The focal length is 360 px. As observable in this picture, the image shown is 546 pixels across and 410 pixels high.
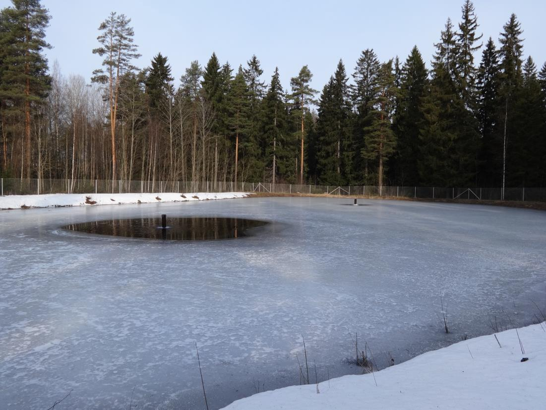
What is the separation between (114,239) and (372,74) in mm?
62991

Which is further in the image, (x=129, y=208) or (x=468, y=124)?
(x=468, y=124)

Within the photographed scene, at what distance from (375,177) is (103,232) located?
173 feet

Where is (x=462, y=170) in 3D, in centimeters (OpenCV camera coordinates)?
(2464, -449, 4702)

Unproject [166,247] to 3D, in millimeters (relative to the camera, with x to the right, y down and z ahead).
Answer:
(-3225, 1287, 10987)

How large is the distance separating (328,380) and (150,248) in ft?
27.9

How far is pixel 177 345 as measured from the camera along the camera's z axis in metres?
4.29

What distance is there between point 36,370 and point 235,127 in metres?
55.9

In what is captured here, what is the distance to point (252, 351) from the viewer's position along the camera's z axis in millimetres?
4188

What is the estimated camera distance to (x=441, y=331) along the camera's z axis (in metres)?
4.85

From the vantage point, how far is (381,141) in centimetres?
5602

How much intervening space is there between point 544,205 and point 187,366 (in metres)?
38.2

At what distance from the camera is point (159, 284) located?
7025mm

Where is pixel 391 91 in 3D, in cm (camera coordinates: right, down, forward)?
(1846, -1766, 5630)

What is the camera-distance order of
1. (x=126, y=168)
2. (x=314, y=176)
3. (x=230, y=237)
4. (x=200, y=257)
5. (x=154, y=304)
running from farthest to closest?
(x=314, y=176), (x=126, y=168), (x=230, y=237), (x=200, y=257), (x=154, y=304)

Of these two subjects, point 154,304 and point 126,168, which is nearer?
point 154,304

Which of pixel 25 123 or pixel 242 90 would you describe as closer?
pixel 25 123

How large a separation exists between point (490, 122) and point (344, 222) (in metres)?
45.8

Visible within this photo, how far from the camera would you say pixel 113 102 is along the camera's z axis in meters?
38.1

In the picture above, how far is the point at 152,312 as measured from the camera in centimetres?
543

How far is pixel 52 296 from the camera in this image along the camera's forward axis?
20.3 ft

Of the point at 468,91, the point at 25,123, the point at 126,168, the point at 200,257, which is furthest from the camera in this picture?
the point at 468,91

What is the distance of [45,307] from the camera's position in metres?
5.65
